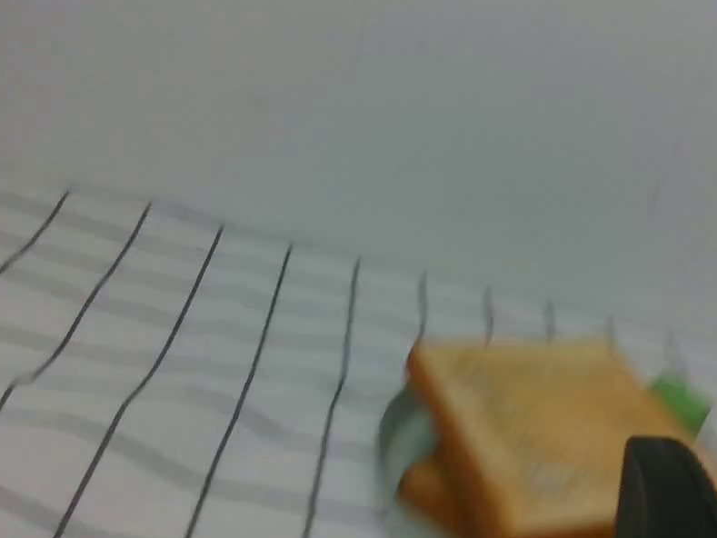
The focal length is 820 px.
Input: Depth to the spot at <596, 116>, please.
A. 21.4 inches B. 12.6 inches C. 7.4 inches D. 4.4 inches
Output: A. 21.4 inches
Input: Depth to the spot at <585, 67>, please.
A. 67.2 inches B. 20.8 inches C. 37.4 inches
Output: B. 20.8 inches
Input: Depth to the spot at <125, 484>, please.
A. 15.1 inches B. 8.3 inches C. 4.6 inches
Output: A. 15.1 inches
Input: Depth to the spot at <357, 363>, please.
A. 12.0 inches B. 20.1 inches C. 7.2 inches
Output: B. 20.1 inches
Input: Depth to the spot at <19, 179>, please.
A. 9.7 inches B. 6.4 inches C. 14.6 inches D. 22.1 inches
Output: D. 22.1 inches
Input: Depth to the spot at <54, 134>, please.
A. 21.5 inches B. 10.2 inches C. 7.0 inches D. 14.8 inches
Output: A. 21.5 inches
